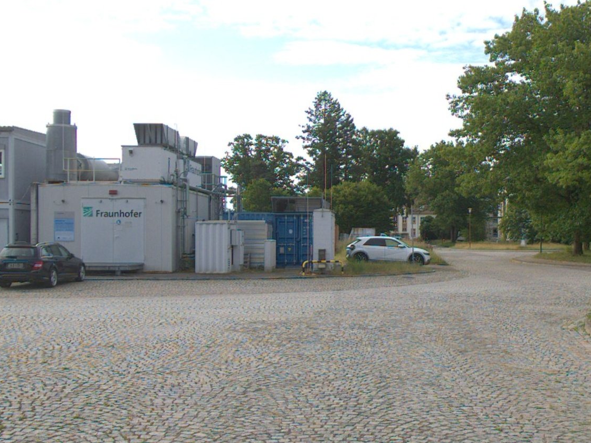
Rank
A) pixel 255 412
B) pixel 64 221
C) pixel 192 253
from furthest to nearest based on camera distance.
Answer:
pixel 192 253
pixel 64 221
pixel 255 412

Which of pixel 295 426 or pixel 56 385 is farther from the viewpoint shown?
pixel 56 385

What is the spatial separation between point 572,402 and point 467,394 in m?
1.04

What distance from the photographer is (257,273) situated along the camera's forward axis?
36495mm

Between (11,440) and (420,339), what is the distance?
26.9ft

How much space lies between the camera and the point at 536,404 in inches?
320

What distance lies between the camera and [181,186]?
36.9 meters

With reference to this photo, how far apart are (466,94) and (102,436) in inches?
2320

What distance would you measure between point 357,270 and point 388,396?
28.9 m

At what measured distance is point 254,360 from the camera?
1110cm

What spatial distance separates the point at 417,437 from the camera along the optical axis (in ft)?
22.2

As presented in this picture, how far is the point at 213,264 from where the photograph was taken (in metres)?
35.7

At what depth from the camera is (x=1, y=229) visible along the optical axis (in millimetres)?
36414

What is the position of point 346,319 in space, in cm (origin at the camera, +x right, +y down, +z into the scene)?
(100, 186, 1683)

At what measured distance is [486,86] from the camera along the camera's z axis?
63.4m

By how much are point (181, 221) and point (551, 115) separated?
116 feet

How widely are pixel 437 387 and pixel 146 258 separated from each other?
28057 mm

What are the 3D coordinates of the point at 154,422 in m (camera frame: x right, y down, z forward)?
(-1.19, 1.63, 7.32)

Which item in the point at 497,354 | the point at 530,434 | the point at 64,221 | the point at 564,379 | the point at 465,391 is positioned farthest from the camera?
the point at 64,221

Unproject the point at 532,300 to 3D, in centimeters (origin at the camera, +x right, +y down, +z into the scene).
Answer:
(654, 208, 2311)

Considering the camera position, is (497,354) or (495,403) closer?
(495,403)

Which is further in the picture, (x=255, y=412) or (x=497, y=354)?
(x=497, y=354)

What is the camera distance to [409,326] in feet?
52.5
